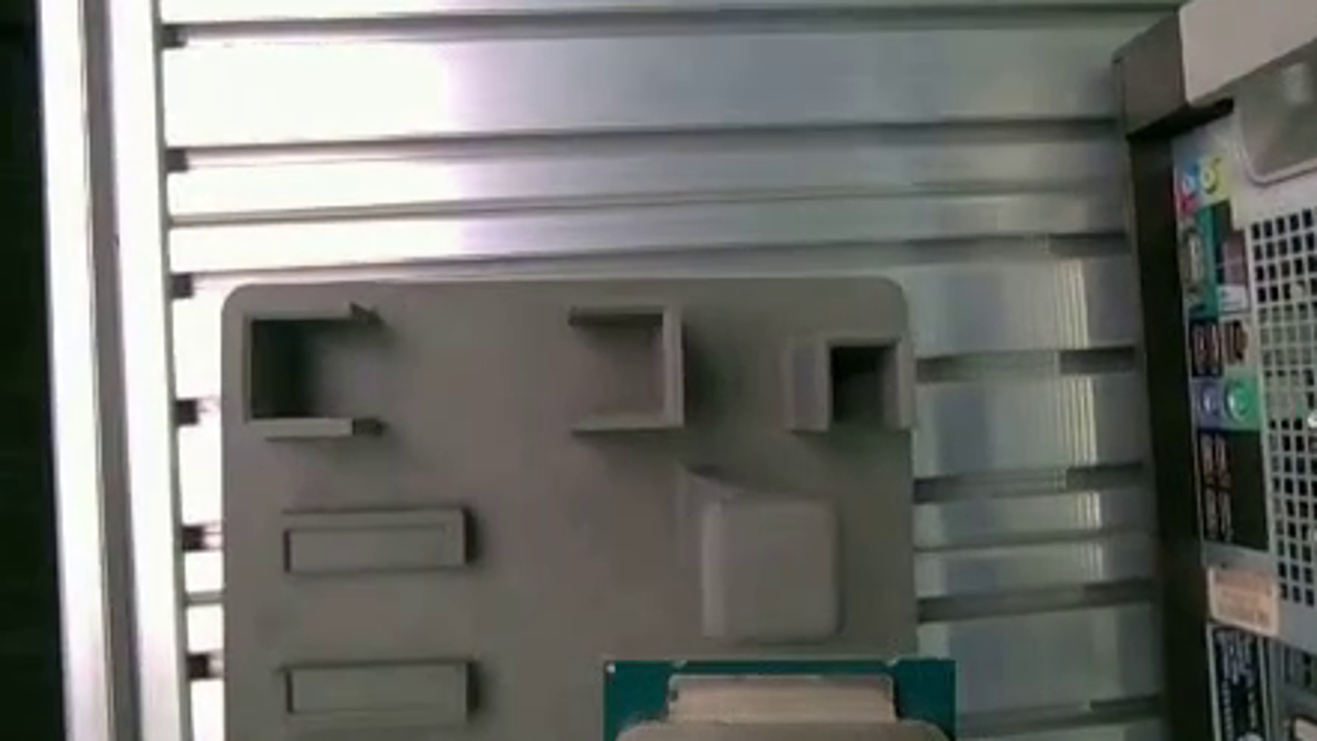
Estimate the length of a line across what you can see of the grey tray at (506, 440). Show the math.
Real size ≈ 21.8 cm
Opposite edges: (229, 607), (919, 597)
Size in pixels = √((919 − 229)² + (607 − 597)²) = 690 px
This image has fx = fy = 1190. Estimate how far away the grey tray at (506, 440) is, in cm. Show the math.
Distance = focal length × real size ÷ size in pixels = 1190 × 21.8 ÷ 690 = 37.6 cm
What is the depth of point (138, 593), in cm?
36.7
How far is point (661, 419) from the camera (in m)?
0.339
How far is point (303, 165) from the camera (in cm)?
37.7
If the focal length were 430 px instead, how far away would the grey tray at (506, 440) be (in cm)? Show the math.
Distance = focal length × real size ÷ size in pixels = 430 × 21.8 ÷ 690 = 13.6 cm
